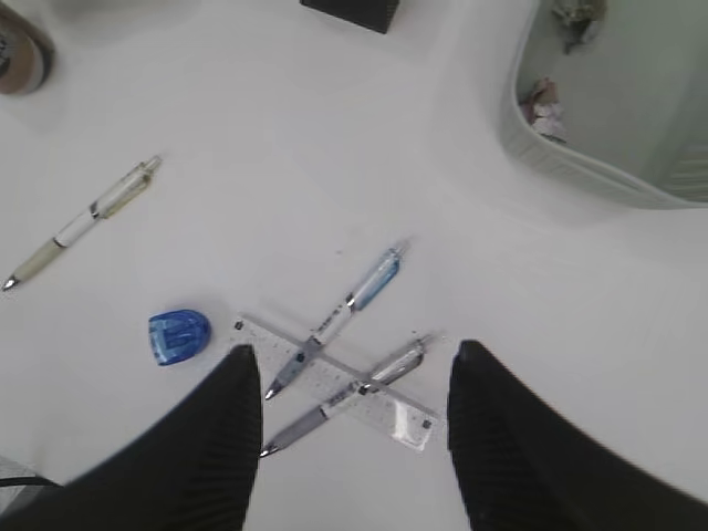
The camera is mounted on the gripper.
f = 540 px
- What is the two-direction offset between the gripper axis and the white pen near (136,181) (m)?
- Go 0.155 m to the left and 0.053 m down.
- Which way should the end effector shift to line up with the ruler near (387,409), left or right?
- Going by the photo, right.
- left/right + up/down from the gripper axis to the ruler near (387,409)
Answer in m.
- The alignment correction needed for the ruler near (387,409) in the gripper's frame is 0.029 m to the right and 0.192 m down.
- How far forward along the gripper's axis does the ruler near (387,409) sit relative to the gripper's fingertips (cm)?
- 20.1 cm or so.
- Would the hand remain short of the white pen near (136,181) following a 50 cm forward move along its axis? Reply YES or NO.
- NO
